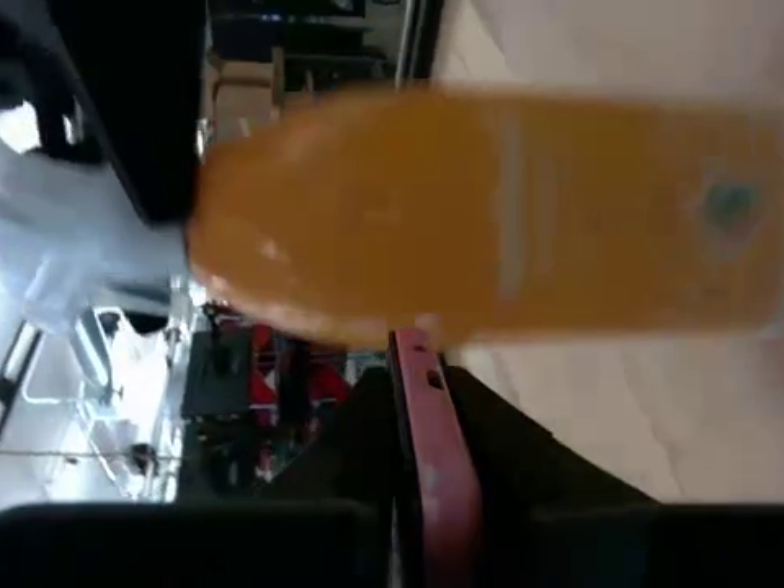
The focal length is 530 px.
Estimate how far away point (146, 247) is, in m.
0.130
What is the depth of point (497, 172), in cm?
12.3
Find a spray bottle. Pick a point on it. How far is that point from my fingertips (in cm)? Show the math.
Where the fingertips would meet: pixel (416, 389), depth ~ 11.0 cm
Spray bottle: pixel (526, 213), depth ~ 12.4 cm
Ahead = object depth - fingertip depth = 12.4 - 11.0 = 1.4 cm
Right of the fingertips ~ 2.8 cm
Down from the fingertips ~ -3.9 cm
Straight-line distance = sqrt(ahead**2 + right**2 + down**2) = sqrt(1.4**2 + 2.8**2 + (-3.9)**2) = 5.0 cm
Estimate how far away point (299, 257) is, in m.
0.120
